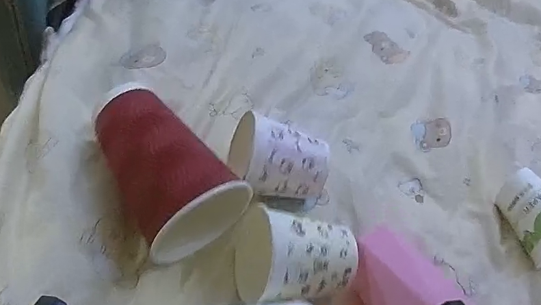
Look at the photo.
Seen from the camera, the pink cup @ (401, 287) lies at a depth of 10 in.
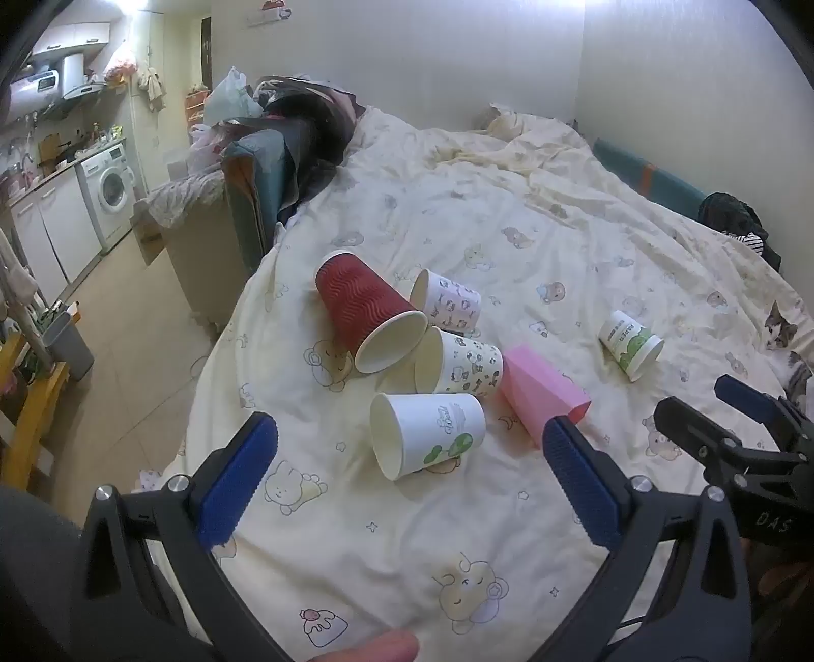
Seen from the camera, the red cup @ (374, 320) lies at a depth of 11 in.
